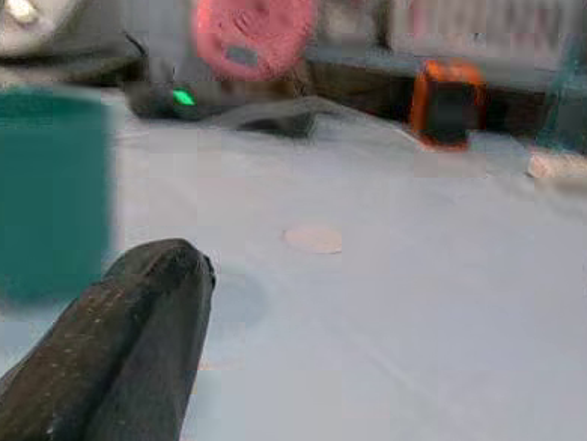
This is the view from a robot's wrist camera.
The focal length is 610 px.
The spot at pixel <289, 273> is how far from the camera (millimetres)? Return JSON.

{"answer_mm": 371}

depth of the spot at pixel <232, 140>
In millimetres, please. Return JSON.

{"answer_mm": 634}

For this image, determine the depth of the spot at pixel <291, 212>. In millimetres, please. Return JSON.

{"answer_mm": 462}

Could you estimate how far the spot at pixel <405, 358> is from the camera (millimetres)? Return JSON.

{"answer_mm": 297}

